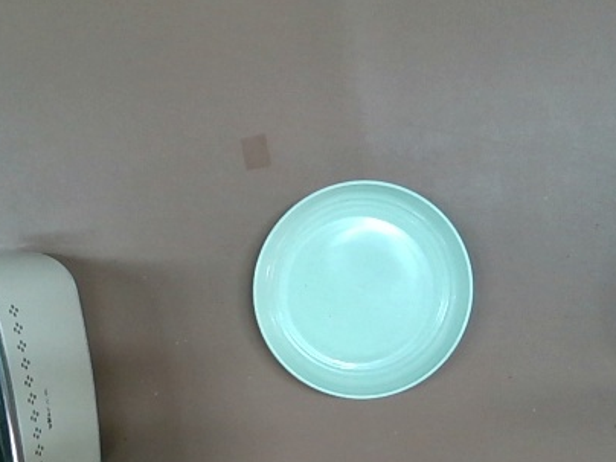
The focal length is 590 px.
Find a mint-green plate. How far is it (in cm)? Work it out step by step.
Location: (363, 284)
Endpoints: (253, 290), (471, 290)
Size in the image = 471 - 253 = 218 px
Actual size ≈ 19.9 cm
Distance = focal length * actual size / size in the image = 590 * 19.9 / 218 = 53.9 cm
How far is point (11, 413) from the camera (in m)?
0.41
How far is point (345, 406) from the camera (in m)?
0.57
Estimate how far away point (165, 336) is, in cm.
57.3
